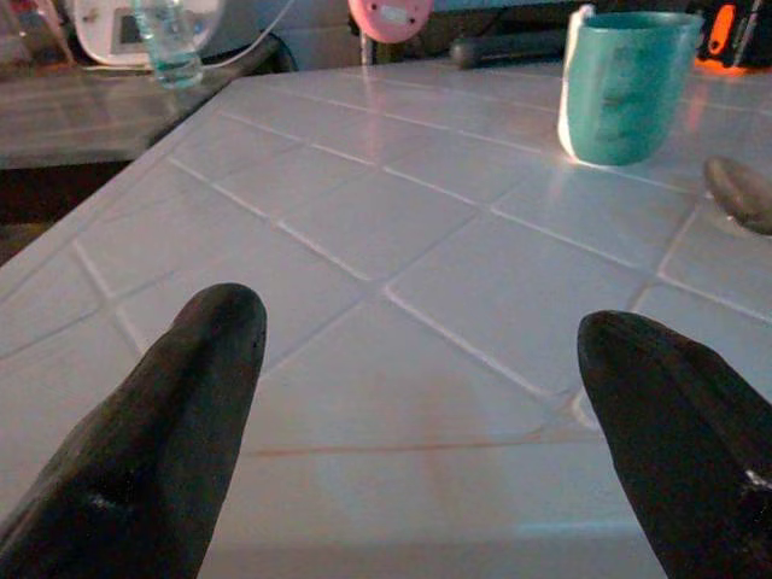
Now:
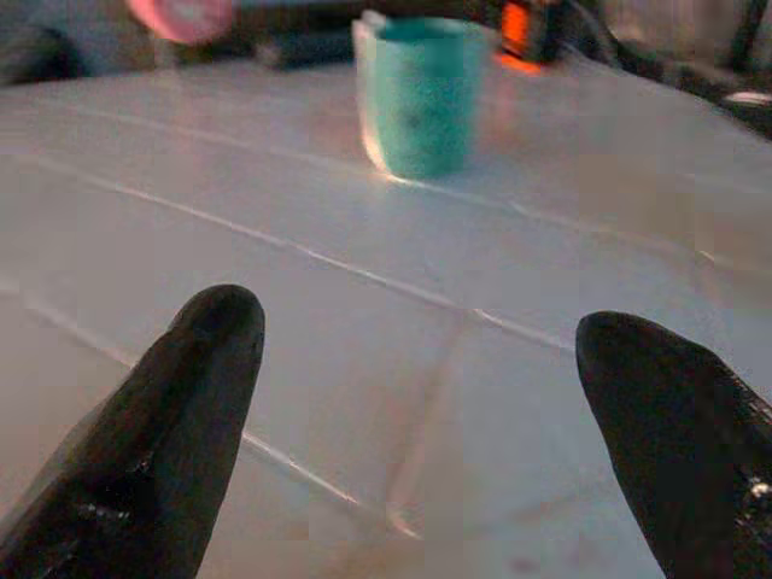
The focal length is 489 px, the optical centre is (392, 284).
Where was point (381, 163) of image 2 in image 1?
[573, 149]
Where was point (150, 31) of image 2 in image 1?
[361, 33]
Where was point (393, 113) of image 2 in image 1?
[594, 98]
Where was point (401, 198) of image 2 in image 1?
[587, 179]
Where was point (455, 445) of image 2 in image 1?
hidden
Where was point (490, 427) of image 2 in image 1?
hidden
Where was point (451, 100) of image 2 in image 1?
[655, 87]
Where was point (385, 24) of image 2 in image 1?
[595, 16]
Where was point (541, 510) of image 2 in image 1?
hidden
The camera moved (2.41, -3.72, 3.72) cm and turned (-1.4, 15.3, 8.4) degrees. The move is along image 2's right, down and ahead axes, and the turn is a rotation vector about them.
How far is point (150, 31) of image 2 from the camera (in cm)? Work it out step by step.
Same point in image 1: (361, 33)
Lens distortion: small
Without the rotation = (361, 33) rotated by (1.4, -15.3, -8.4) degrees = (182, 18)
Parallax in x = 182 - 150 = 32 px
Pixels from centre = 182 - 392 = -210 px
Depth = (focal length · move right - pixels from centre · move ahead) / parallax = (489 · 2.41 - (-210) · 3.72) / 32 = (1178.49 - (-781.2)) / 32 = 1959.69 / 32 = 61.2 cm
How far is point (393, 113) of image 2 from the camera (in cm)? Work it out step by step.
Same point in image 1: (594, 98)
Lens distortion: small
Without the rotation = (594, 98) rotated by (1.4, -15.3, -8.4) degrees = (427, 79)
Parallax in x = 427 - 393 = 34 px
Pixels from centre = 427 - 392 = 35 px
Depth = (focal length · move right - pixels from centre · move ahead) / parallax = (489 · 2.41 - 35 · 3.72) / 34 = (1178.49 - 130.2) / 34 = 1048.29 / 34 = 30.8 cm
